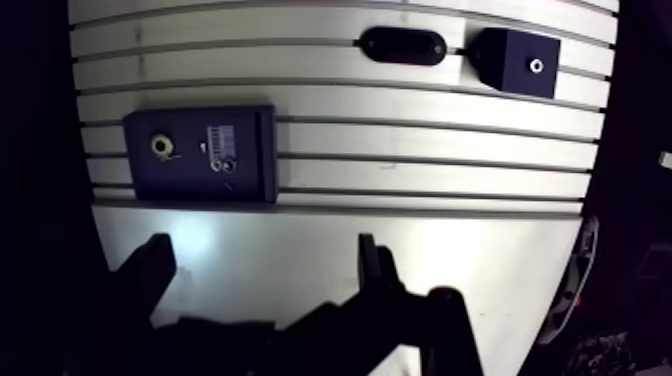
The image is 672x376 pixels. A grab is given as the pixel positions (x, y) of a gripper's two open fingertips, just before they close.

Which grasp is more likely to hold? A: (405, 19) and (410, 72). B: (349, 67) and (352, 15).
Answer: A

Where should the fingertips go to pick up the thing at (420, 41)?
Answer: [[402, 70], [405, 19]]

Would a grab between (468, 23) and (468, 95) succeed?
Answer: No

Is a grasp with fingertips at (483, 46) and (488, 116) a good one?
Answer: No

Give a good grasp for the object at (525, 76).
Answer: [[516, 97], [525, 28]]

